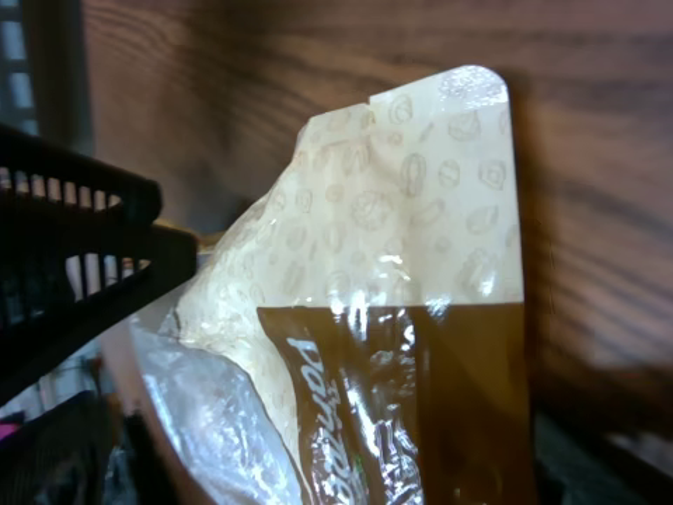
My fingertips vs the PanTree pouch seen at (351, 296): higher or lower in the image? lower
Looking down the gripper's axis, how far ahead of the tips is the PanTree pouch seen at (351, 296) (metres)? 0.016
